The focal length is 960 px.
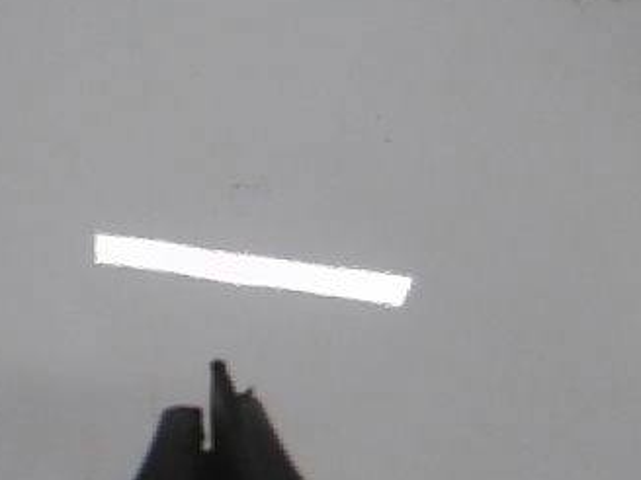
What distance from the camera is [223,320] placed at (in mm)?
328

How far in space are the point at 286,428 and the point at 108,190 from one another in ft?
0.332

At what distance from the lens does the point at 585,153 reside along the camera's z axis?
13.92 inches

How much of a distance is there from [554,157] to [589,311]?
55mm

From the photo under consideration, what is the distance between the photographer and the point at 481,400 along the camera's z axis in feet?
1.114

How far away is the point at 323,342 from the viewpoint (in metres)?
0.333

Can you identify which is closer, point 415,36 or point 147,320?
point 147,320

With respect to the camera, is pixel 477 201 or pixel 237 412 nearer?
pixel 237 412

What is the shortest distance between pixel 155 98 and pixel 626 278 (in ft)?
0.573

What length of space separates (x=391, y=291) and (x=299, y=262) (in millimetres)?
33

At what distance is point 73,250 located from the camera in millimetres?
322

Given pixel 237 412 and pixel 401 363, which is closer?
pixel 237 412

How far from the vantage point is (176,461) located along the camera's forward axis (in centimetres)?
9.6

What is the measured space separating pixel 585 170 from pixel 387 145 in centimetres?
7.0

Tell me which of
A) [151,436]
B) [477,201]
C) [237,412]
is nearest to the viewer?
[237,412]

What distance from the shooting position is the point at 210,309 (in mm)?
328

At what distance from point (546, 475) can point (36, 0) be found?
23.9cm

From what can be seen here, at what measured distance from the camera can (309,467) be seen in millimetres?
328

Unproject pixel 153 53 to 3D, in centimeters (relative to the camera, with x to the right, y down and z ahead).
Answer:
(-5.8, -6.6, 33.2)

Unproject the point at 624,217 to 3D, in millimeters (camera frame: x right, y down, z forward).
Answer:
(105, -8, 353)

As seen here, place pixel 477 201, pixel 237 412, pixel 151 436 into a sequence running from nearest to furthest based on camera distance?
pixel 237 412 < pixel 151 436 < pixel 477 201

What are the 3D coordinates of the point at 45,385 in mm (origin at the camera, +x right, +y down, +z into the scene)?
(-92, 49, 317)

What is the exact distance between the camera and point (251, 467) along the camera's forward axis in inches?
3.75
